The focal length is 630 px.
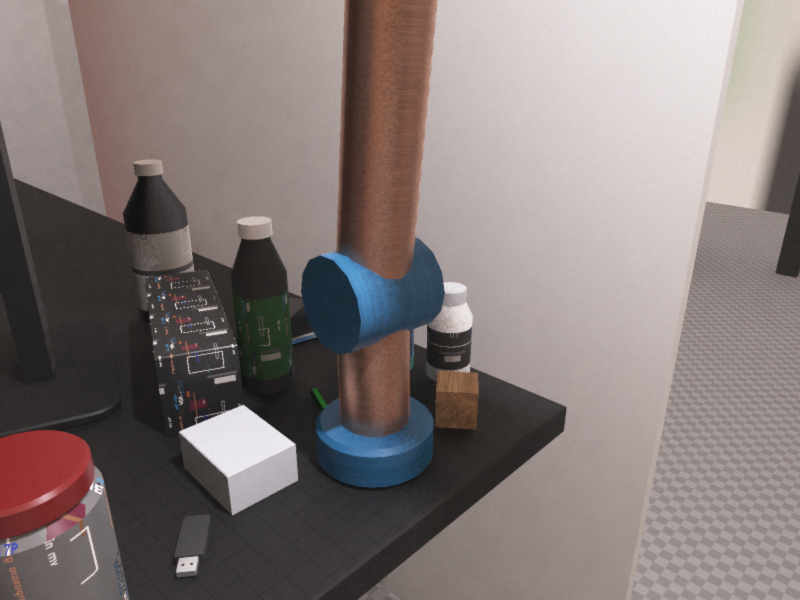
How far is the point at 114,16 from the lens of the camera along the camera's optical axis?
1440 millimetres

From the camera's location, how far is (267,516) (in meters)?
0.449

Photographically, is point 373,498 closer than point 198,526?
No

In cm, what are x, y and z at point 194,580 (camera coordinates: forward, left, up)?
(39.6, 12.8, -17.5)

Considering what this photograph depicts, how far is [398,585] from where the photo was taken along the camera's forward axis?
128.8 cm

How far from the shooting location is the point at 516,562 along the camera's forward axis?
102.8 cm

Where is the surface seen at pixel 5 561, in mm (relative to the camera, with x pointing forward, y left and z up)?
(273, 170, -113)

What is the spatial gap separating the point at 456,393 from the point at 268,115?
79.4 centimetres

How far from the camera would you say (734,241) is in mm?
3592

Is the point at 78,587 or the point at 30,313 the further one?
the point at 30,313

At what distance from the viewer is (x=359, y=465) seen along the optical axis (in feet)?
1.527

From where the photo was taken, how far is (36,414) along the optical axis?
55.1 cm

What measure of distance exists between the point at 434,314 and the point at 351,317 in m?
0.074

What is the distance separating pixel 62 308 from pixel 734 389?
6.597 feet

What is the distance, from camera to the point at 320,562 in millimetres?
409

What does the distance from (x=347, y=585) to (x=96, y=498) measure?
0.173m

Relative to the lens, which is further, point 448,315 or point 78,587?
point 448,315
